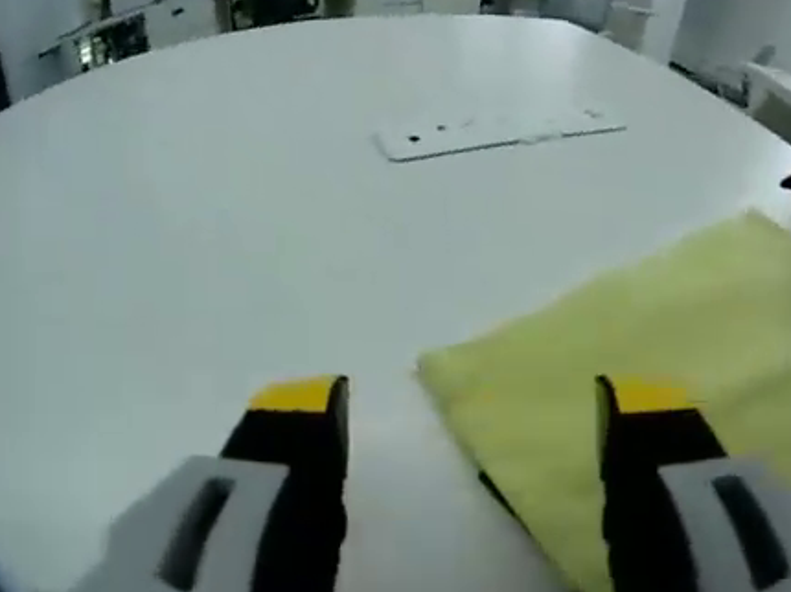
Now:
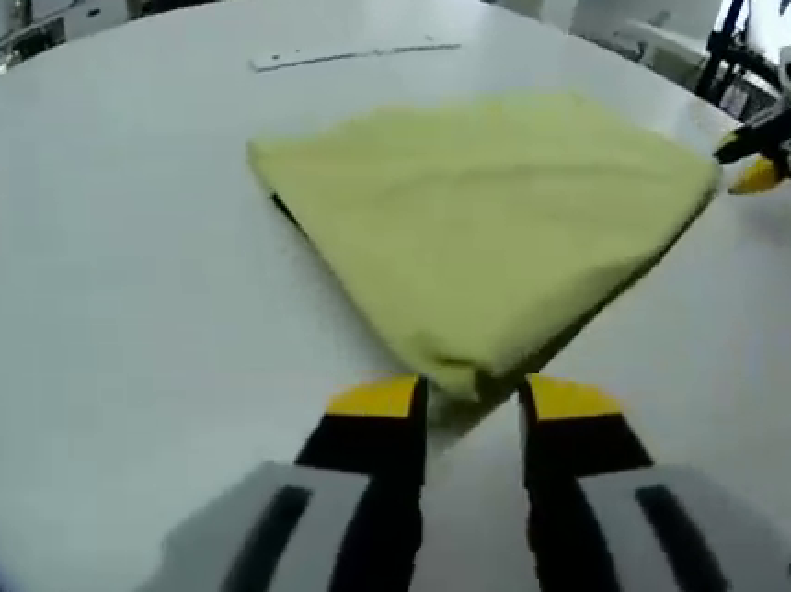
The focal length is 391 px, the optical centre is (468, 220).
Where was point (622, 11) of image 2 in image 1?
[722, 41]
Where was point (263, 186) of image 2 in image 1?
[461, 439]
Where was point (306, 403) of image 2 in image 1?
out of view
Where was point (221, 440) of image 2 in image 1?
out of view
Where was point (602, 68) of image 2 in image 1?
[760, 153]
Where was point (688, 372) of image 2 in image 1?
out of view
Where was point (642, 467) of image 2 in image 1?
on the gripper
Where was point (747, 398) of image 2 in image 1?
out of view
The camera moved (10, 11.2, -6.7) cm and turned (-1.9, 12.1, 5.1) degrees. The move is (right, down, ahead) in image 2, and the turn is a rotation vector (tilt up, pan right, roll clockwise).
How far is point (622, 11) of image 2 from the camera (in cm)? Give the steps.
In image 1: (722, 41)
Lens distortion: too large to triangulate
Estimated depth ~ 427.2 cm
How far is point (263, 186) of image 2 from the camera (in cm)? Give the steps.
In image 1: (461, 439)
Lens distortion: too large to triangulate
Estimated depth ~ 21.6 cm
